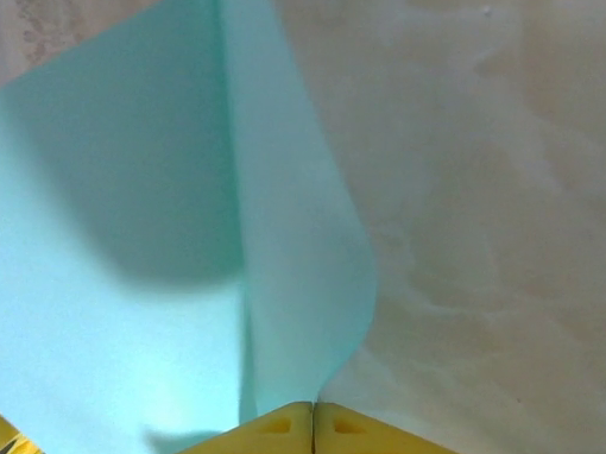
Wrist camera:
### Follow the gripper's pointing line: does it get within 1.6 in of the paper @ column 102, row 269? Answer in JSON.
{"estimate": false}

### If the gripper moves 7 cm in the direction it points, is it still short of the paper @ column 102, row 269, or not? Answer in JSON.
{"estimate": false}

